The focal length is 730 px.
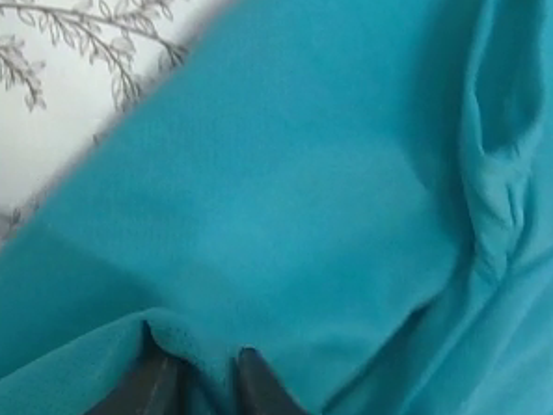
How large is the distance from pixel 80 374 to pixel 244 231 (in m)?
0.069

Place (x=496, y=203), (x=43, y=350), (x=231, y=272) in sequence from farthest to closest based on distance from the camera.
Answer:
1. (x=496, y=203)
2. (x=231, y=272)
3. (x=43, y=350)

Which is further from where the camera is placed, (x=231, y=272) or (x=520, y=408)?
(x=520, y=408)

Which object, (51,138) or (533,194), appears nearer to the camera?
(51,138)

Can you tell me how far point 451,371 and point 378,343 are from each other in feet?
0.087

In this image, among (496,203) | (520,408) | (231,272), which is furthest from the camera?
(520,408)

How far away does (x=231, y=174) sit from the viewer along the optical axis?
190 mm

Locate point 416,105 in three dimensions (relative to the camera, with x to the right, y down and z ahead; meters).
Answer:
(0.039, -0.028, 0.215)

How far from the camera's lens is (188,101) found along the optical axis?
0.599ft

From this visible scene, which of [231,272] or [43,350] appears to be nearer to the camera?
[43,350]

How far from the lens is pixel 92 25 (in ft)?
0.572

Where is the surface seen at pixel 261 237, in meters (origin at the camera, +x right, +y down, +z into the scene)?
(-0.004, 0.008, 0.198)

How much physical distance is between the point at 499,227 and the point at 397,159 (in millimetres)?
37

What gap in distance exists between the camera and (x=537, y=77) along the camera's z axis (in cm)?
22.0

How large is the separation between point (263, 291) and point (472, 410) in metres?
0.087

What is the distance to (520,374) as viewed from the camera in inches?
9.83

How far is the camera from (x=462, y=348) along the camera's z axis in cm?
22.5

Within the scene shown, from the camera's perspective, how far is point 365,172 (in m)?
0.211

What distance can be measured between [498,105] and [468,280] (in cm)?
5.2

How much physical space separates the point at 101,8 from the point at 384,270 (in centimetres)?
10.6

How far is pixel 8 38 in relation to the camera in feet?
0.543

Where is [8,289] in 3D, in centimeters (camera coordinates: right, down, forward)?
(-6.4, 2.0, 16.9)

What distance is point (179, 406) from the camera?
138 mm
